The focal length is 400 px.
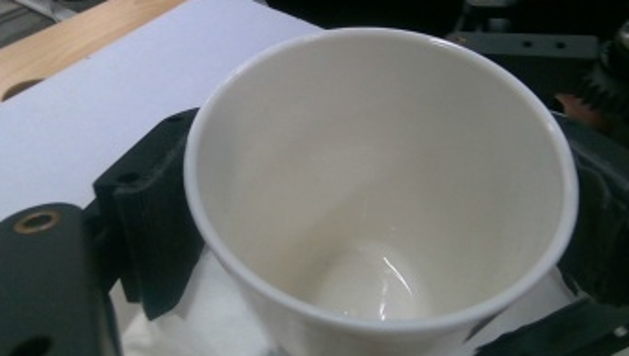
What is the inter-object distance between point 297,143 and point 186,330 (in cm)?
15.9

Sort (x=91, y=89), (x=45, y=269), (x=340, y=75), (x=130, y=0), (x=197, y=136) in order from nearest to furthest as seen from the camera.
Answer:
(x=45, y=269), (x=197, y=136), (x=340, y=75), (x=91, y=89), (x=130, y=0)

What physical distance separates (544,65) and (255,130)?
95 millimetres

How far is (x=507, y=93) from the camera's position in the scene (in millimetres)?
88

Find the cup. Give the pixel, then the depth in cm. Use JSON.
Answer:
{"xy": [383, 191], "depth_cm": 13.5}

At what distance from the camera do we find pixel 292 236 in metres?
0.138

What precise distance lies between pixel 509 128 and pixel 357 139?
45mm

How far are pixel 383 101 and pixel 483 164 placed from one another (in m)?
0.032

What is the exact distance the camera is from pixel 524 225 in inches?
3.38

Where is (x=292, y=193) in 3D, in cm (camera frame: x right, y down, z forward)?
(-0.7, 0.5, 12.6)

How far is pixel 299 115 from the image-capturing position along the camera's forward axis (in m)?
0.111

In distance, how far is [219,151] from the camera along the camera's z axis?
0.304ft

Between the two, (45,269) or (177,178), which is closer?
(45,269)

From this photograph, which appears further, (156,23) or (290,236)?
(156,23)

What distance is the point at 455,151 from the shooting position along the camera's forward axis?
0.107 metres

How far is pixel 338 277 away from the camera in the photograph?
0.150 m

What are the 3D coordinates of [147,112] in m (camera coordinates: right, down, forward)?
(-0.146, -0.058, 0.361)

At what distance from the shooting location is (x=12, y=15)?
1571 mm
